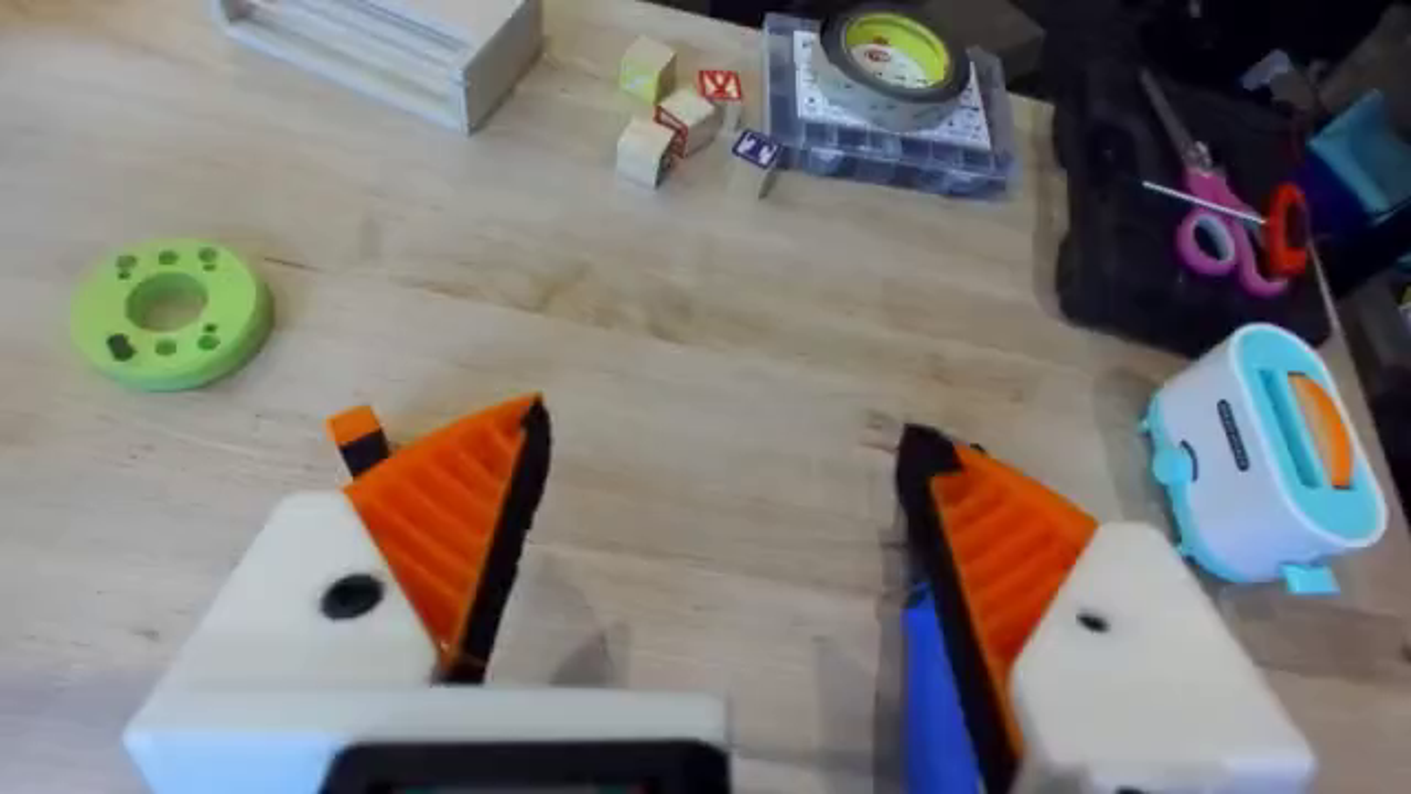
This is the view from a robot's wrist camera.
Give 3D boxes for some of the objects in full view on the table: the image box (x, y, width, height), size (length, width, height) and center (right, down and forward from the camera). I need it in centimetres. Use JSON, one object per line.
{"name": "green round disc", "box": [71, 238, 202, 152], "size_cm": [9.3, 8.4, 2.1], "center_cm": [-28.1, -4.2, 43.1]}
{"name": "wooden letter block", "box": [615, 119, 60, 68], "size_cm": [3.4, 2.5, 3.3], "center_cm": [-4.0, -16.1, 54.1]}
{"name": "wooden letter block", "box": [730, 130, 50, 68], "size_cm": [3.2, 2.7, 3.1], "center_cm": [3.4, -15.9, 55.6]}
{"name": "wooden letter block", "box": [655, 88, 68, 69], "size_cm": [4.0, 3.3, 3.2], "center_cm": [-1.3, -18.9, 56.2]}

